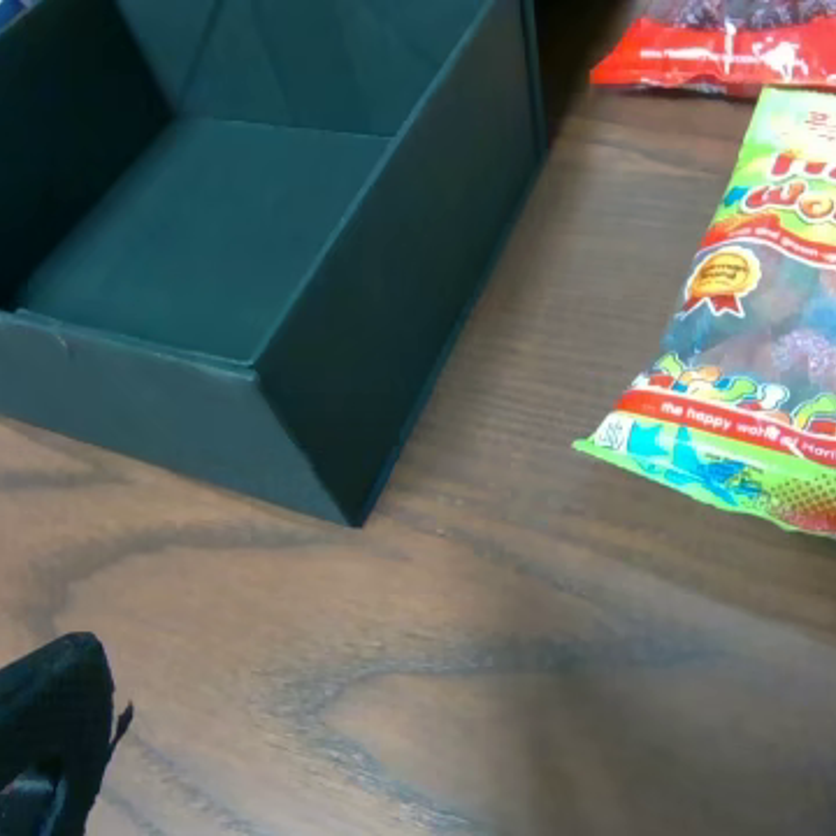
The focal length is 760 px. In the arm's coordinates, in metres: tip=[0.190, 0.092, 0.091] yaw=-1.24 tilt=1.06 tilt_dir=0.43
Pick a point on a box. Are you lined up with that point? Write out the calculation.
Box: pixel (156, 242)
Where the gripper would land if it went straight down: (546, 816)
Gap right in the image ≈ -0.155 m
Gap up in the image ≈ 0.220 m
Image right, in the arm's axes = (cos(yaw), sin(yaw)) = (cos(-1.24), sin(-1.24)) = (0.325, -0.946)
Image up, in the arm's axes = (-sin(yaw), cos(yaw)) = (0.946, 0.325)
Move = gap right × image right + gap up × image up = -0.155 × (0.325, -0.946) + 0.220 × (0.946, 0.325) = (0.158, 0.218) m
Target = tip + move = (0.190, 0.092) + (0.158, 0.218) = (0.348, 0.310) m
Length of the move = √(0.158² + 0.218²) = 0.269 m
Lined up (within 0.02 m)? 0.269 ≥ 0.02, so no
